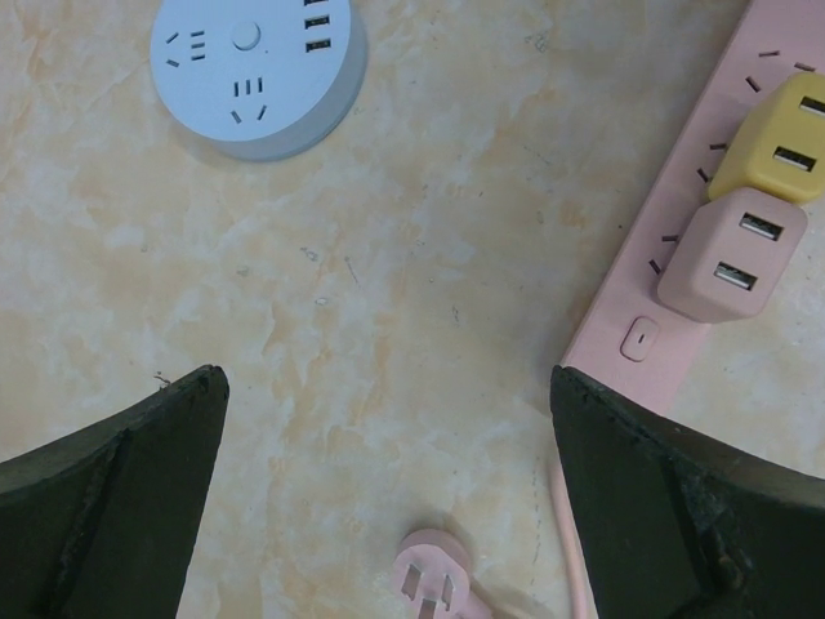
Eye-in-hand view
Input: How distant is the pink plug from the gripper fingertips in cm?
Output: around 14.2 centimetres
